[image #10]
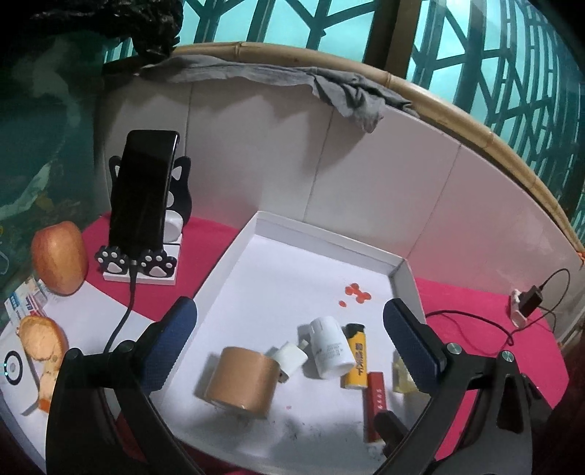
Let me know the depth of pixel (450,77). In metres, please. 0.330 m
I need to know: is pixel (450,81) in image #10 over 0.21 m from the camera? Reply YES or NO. YES
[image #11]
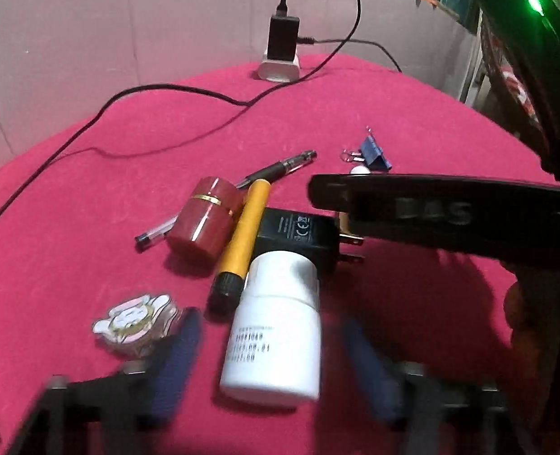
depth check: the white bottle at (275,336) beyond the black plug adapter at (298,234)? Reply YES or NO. NO
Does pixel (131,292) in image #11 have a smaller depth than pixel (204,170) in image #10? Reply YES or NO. YES
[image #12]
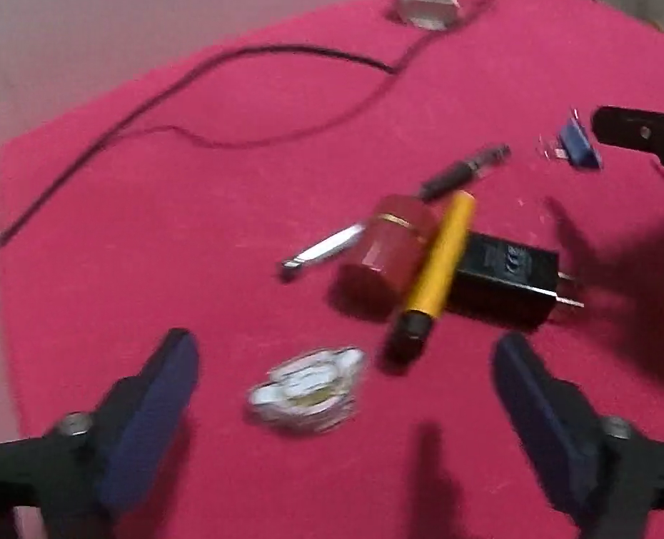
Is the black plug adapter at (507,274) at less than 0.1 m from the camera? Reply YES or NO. NO
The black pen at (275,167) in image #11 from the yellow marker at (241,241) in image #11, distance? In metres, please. 0.082 m
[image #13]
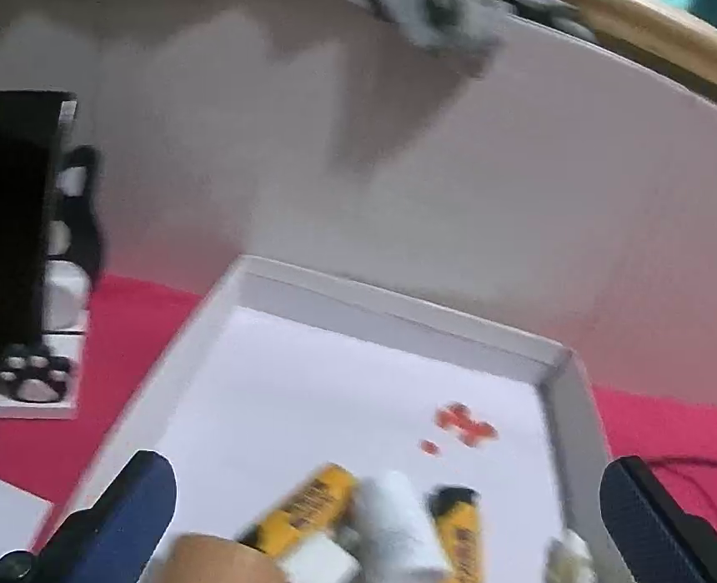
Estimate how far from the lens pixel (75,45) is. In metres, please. 0.283 m
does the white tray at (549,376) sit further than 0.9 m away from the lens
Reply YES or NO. NO
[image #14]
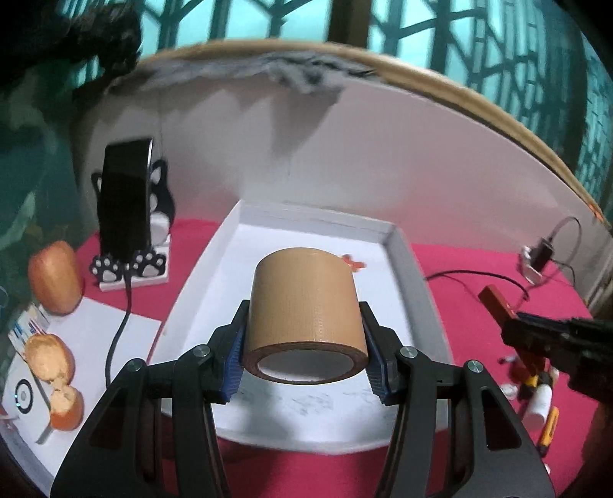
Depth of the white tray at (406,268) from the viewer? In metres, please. 0.299 m
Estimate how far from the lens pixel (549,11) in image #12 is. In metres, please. 0.400 m
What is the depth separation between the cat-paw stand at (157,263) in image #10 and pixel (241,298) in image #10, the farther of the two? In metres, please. 0.036 m
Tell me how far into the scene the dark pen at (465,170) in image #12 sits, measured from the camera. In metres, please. 0.221 m
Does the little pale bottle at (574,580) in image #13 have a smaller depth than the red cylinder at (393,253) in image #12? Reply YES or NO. NO
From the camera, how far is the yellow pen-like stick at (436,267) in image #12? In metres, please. 0.168 m
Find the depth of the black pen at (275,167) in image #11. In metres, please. 0.196 m
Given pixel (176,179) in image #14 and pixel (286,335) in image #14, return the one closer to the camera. Pixel (286,335) in image #14
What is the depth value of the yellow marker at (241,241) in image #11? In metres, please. 0.132 m
